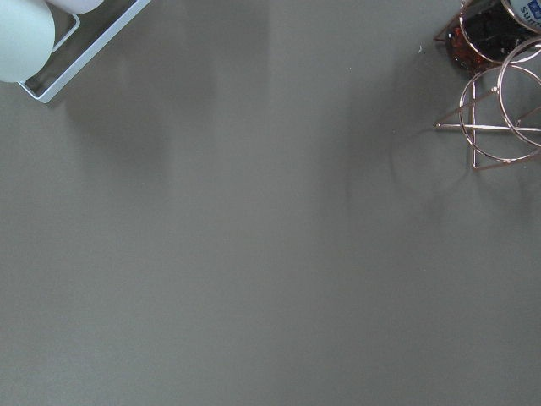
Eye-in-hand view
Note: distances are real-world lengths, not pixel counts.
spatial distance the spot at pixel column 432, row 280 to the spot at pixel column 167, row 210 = 28.0 centimeters
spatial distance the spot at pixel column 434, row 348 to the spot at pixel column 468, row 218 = 13.7 centimeters
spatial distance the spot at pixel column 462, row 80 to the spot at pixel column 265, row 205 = 24.3 centimeters
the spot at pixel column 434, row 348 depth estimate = 40.2 centimeters
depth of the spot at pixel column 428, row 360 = 40.1 centimeters
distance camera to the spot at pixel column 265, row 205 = 40.2 centimeters
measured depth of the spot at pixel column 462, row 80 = 40.9 centimeters
